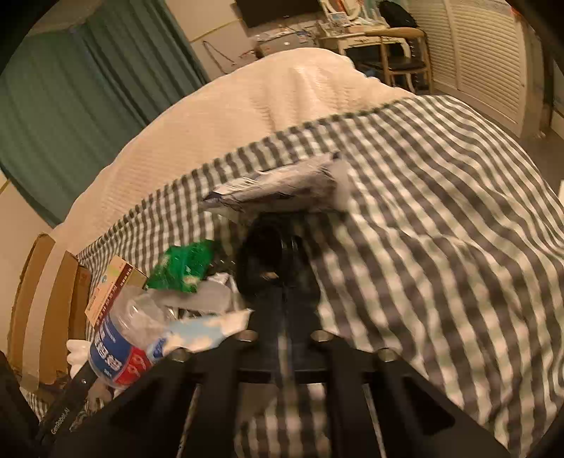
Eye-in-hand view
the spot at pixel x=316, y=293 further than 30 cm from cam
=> No.
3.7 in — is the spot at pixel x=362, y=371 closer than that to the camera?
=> Yes.
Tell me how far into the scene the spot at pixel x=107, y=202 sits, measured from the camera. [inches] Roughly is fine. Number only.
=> 15
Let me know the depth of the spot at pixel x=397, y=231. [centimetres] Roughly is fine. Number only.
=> 15
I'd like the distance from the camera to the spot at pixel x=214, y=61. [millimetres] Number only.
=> 1521
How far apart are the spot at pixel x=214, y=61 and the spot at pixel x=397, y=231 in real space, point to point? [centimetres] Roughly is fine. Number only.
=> 229
